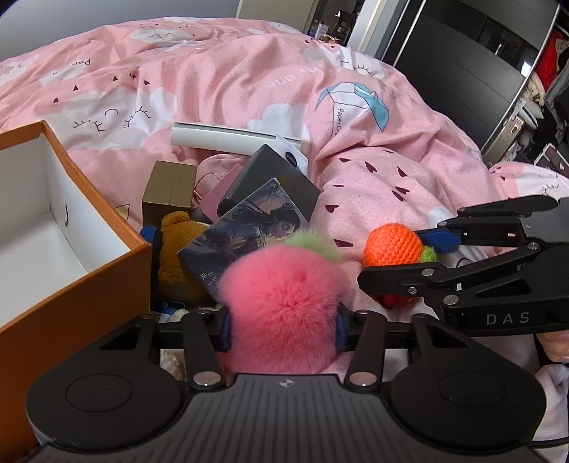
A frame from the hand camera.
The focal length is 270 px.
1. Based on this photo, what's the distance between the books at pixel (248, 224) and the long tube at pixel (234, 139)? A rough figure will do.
~152 mm
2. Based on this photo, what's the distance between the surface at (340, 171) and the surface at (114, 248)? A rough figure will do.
~222 mm
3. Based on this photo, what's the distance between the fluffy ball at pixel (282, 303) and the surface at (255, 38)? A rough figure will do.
~531 mm
